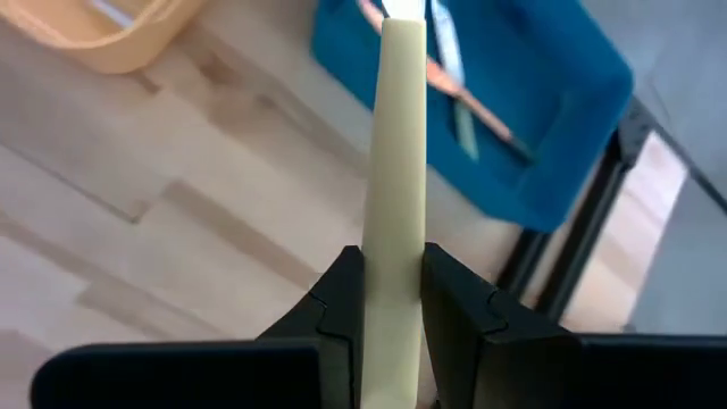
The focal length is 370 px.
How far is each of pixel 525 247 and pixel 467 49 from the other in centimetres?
19.6

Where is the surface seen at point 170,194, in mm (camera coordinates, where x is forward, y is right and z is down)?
(259, -134, -6)

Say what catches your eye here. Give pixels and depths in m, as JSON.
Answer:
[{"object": "yellow-handled knife", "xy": [397, 170], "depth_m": 0.103}]

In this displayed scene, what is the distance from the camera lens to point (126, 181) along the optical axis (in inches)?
9.82

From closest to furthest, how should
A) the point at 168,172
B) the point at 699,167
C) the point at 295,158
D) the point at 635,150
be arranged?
the point at 168,172, the point at 295,158, the point at 635,150, the point at 699,167

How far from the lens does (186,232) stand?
0.26 m

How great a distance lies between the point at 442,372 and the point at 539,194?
0.975ft

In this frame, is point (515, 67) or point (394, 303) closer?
point (394, 303)

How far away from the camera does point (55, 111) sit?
237 mm

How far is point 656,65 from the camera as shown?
5.762 ft

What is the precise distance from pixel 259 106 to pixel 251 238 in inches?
3.95

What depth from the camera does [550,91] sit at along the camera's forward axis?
15.20 inches

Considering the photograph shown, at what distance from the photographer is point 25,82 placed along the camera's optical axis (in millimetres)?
232

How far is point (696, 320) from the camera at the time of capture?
5.851 ft

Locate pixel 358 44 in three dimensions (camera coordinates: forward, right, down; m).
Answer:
(0.253, -0.003, -0.108)

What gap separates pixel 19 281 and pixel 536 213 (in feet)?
1.24

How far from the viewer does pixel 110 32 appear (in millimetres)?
246

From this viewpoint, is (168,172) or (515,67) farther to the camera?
(515,67)
